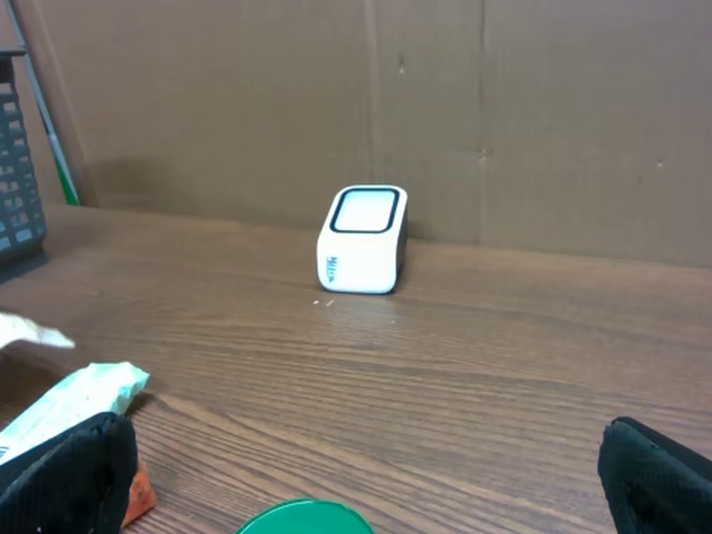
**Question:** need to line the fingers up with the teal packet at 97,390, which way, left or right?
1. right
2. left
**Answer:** 2

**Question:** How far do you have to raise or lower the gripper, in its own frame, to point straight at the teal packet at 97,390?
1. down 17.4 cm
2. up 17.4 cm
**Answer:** 1

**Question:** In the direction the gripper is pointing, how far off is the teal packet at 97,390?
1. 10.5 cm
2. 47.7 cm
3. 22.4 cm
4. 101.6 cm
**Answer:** 3

